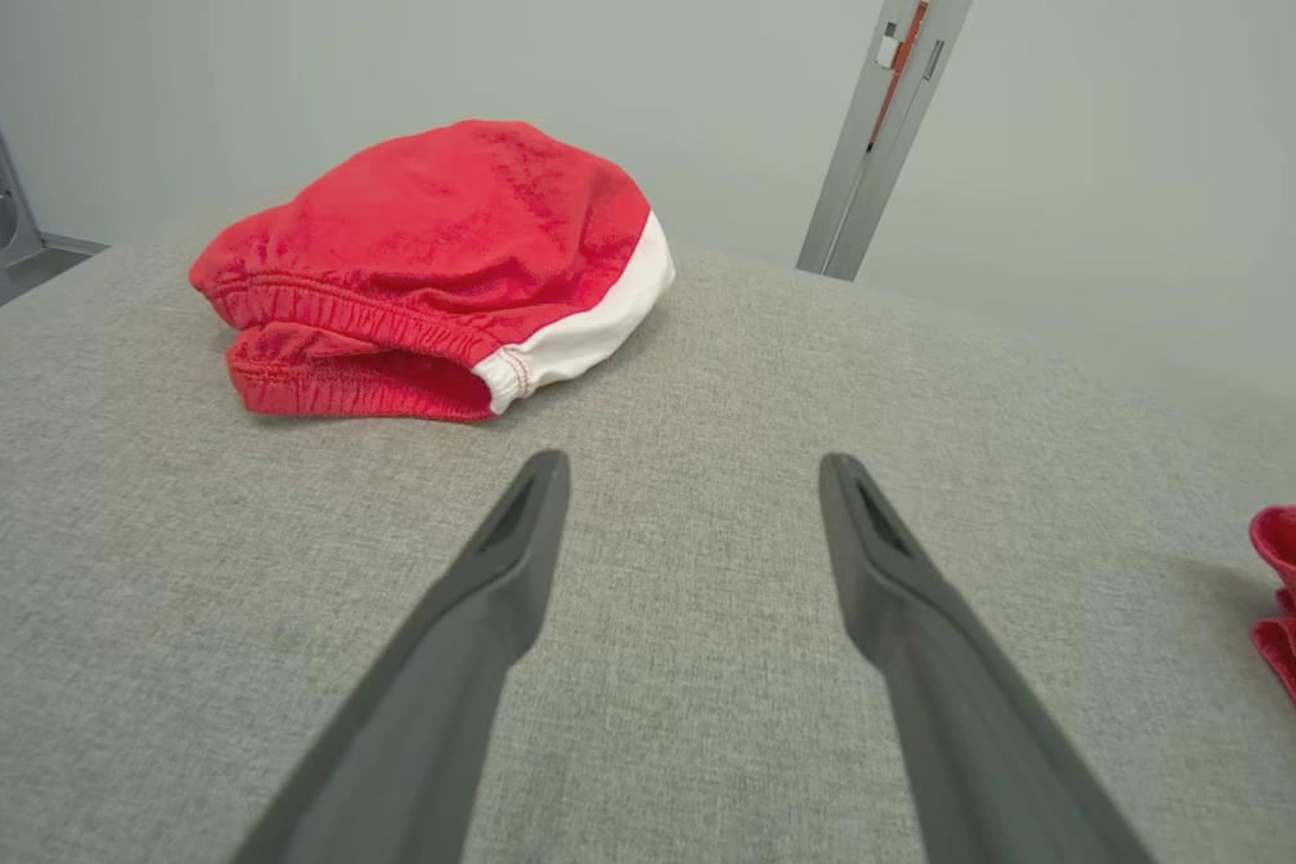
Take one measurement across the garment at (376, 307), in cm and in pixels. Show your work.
Actual size ≈ 18.4 cm
Edge pixels: (231, 377), (635, 185)
Apparent size = √((635 - 231)² + (377 - 185)²) = 447 px
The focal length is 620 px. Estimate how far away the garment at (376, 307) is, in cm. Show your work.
Distance = focal length × actual size / apparent size = 620 × 18.4 / 447 = 25.5 cm
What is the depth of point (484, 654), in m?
0.07
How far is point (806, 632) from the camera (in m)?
0.19
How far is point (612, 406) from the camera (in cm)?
25.2
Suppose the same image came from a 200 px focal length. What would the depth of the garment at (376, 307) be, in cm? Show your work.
Distance = focal length × actual size / apparent size = 200 × 18.4 / 447 = 8.2 cm
